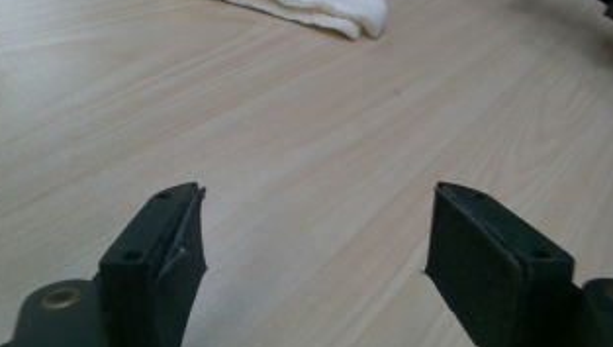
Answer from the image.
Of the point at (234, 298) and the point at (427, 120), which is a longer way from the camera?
the point at (427, 120)
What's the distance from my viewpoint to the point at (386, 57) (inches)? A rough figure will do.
approx. 11 in
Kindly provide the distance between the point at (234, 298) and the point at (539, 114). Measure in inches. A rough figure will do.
approx. 10 in
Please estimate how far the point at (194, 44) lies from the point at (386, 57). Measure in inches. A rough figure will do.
approx. 5 in
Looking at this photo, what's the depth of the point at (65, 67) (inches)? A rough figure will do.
approx. 7 in
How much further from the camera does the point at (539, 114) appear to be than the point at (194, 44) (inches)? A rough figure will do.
approx. 3 in
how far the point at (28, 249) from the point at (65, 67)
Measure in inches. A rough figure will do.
approx. 4 in
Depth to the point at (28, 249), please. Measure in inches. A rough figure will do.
approx. 5 in
